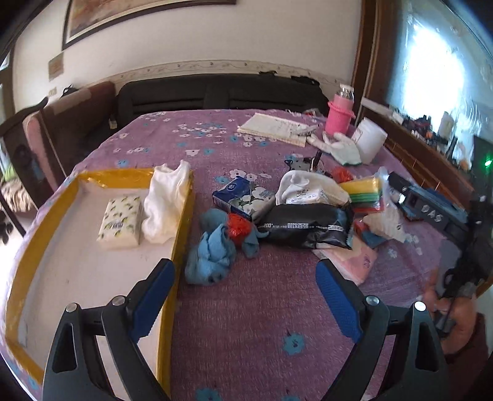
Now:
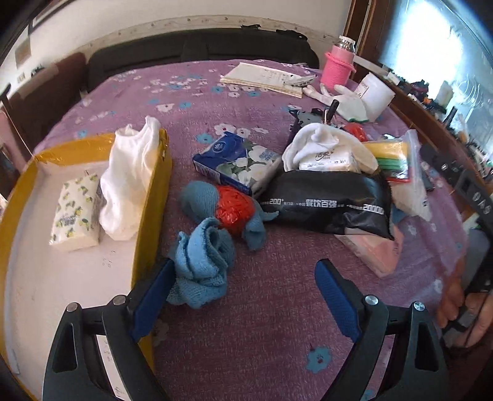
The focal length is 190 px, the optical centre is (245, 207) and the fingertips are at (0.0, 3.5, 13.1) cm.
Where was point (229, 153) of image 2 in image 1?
[238, 191]
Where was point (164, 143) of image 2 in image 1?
[191, 180]
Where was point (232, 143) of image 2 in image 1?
[241, 185]
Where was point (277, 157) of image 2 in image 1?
[272, 195]
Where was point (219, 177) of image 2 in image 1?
[230, 208]
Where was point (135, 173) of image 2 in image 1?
[170, 199]
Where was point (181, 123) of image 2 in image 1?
[204, 166]
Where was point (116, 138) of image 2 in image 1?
[155, 173]
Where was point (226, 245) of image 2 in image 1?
[229, 247]
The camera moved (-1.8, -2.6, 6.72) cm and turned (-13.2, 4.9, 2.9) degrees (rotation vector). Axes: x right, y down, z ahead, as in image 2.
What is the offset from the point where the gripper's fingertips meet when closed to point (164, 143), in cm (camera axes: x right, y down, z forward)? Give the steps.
In image 1: (191, 180)
Lens distortion: too large to triangulate
Depth by eye ≈ 15.4 cm
Right of the camera ≈ -7.4 cm
Down from the camera ≈ -5.8 cm
From the fingertips = (right, down, depth) - fingertips = (-7.4, -5.8, 15.4) - (0.0, 3.5, 13.1) = (-7.4, -9.3, 2.3) cm
Would closing now pinch that exact spot? no
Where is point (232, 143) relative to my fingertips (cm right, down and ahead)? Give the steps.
In image 1: (241, 185)
Lens distortion: small
With the camera's turn undone = (241, 185) rotated by (13.2, -4.9, -2.9) degrees = (222, 139)
Disparity in x = 222 - 232 = -10 px
Pixels from centre = 222 - 245 = -23 px
Depth = (focal length × move right - pixels from centre × move ahead) / disparity = (190 × (-1.8) - (-23) × 6.72) / (-10) = (-342 - (-154.56)) / (-10) = -187.44 / (-10) = 18.7 cm
Right of the camera ≈ -1.4 cm
Down from the camera ≈ -6.5 cm
From the fingertips = (right, down, depth) - fingertips = (-1.4, -6.5, 18.7) - (0.0, 3.5, 13.1) = (-1.4, -10.0, 5.6) cm
Would closing now pinch that exact spot? no
